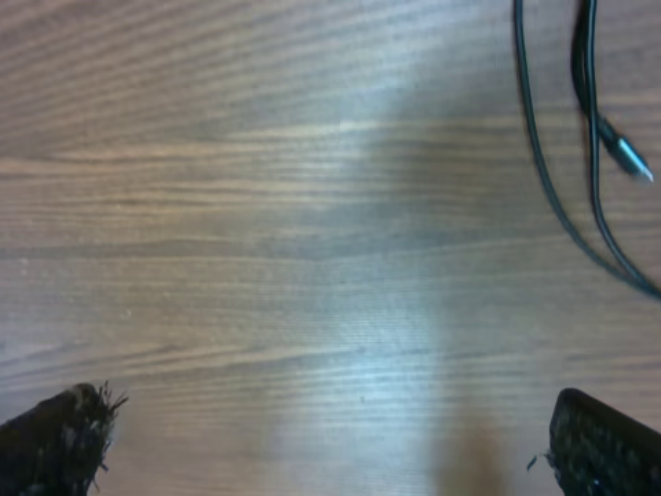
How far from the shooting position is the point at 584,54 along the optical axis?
0.235 m

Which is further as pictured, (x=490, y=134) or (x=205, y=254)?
(x=205, y=254)

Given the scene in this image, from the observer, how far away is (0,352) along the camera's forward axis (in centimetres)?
42.0

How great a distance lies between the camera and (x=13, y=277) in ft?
1.253

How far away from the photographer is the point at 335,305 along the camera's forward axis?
325 millimetres

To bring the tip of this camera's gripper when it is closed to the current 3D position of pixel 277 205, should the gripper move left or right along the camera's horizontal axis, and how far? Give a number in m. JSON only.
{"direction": "left", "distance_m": 0.037}

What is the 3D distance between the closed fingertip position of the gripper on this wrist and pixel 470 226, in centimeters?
21.3

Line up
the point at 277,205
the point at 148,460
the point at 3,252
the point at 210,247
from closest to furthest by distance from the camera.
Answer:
1. the point at 277,205
2. the point at 210,247
3. the point at 3,252
4. the point at 148,460

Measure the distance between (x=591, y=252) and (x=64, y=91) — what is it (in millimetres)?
365

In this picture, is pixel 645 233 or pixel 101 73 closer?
pixel 645 233

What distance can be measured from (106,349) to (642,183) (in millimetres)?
418

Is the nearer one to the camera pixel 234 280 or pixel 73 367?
pixel 234 280

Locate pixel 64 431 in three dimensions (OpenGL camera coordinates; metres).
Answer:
(-0.049, -0.034, -0.082)

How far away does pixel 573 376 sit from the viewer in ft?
1.005

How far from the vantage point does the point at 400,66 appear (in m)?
0.258

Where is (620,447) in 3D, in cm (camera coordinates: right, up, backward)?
(4.7, -3.3, -7.2)

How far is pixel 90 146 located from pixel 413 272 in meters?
0.246

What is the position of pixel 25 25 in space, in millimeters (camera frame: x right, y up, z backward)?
(-203, 149, -297)

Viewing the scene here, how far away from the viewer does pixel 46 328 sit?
39.7 cm

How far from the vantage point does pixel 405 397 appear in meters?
0.342

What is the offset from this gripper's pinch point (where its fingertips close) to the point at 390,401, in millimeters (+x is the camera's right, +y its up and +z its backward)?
(46, -85, -252)

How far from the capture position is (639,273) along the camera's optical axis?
27.0 cm

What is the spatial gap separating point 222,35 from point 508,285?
241 mm

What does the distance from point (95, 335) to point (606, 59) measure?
0.421 meters

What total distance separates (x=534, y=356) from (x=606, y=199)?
0.116 meters

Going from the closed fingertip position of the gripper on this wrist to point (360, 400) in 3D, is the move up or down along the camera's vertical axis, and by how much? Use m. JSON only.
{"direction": "down", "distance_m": 0.086}

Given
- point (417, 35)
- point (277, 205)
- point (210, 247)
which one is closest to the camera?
point (417, 35)
